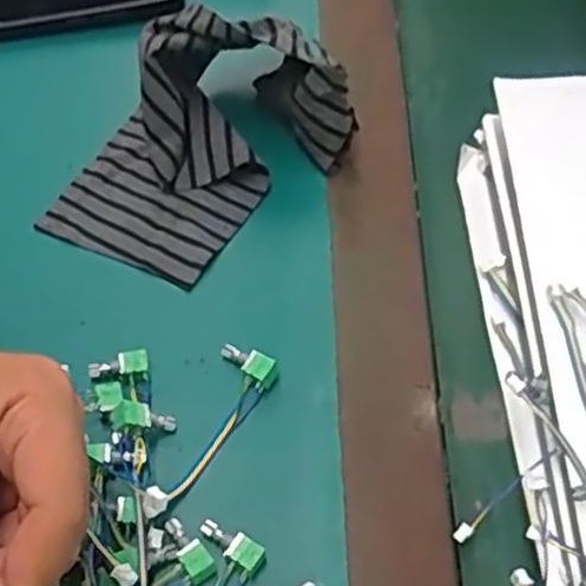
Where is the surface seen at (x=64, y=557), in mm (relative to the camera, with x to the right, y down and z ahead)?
(-67, 77, 222)

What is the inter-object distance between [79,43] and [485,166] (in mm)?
264

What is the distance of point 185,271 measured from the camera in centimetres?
40.6

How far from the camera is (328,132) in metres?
0.429

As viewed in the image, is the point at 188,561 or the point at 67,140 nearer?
the point at 188,561

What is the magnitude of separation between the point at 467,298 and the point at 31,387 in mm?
251

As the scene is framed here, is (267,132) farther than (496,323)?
Yes

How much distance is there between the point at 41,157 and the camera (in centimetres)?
56.1

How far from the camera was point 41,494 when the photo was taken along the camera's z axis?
226 millimetres

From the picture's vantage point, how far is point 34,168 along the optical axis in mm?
563

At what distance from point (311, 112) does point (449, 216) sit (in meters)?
0.094

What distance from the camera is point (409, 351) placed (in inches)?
15.22

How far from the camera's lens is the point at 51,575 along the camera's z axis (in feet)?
0.720

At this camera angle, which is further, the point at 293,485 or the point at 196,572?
the point at 293,485

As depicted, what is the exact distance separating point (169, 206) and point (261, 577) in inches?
8.02

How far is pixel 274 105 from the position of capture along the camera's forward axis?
45.5cm

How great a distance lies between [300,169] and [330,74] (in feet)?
0.183

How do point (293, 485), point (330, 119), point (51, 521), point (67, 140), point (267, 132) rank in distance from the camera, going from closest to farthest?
1. point (51, 521)
2. point (293, 485)
3. point (330, 119)
4. point (267, 132)
5. point (67, 140)

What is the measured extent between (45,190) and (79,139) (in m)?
0.044

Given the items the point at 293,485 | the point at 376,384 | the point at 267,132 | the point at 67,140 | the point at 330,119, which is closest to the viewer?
the point at 293,485

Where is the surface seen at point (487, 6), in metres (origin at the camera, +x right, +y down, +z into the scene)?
(0.123, -0.181, 0.571)

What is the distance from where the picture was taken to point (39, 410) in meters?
0.238

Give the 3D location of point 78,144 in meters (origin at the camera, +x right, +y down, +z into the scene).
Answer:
(-0.147, -0.099, 0.556)
